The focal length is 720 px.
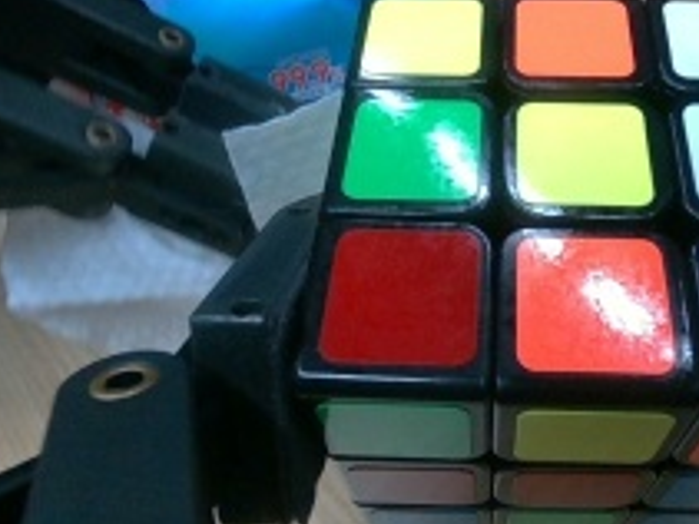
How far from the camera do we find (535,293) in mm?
62

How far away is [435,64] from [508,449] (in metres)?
0.041

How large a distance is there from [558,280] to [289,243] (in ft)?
0.091

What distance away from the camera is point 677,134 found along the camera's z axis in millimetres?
68

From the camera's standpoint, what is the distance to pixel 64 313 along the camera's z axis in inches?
6.13

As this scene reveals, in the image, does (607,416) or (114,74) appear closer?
(607,416)

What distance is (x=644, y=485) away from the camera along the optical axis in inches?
2.88

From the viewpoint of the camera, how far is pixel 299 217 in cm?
8.1

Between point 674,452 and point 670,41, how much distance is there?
4.4cm

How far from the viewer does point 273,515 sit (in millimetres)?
72

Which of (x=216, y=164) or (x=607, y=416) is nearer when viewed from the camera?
(x=607, y=416)

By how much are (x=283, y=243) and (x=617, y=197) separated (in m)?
0.034

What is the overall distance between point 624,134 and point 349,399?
0.037 metres

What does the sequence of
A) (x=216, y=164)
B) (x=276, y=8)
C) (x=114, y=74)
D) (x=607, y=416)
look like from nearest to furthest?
(x=607, y=416) < (x=216, y=164) < (x=114, y=74) < (x=276, y=8)

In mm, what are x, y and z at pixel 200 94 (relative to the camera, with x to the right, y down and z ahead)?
(-29, -34, 151)

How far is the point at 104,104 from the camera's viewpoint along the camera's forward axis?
0.163 metres

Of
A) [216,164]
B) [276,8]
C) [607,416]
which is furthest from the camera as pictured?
[276,8]

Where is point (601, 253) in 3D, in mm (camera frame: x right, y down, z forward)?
(23, -1, 63)

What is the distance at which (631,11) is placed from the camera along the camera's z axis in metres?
0.077

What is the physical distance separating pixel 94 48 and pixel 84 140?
0.108 ft

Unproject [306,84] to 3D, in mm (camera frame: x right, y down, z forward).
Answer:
(-14, -62, 255)

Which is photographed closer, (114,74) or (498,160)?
(498,160)

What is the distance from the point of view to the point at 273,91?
0.155m
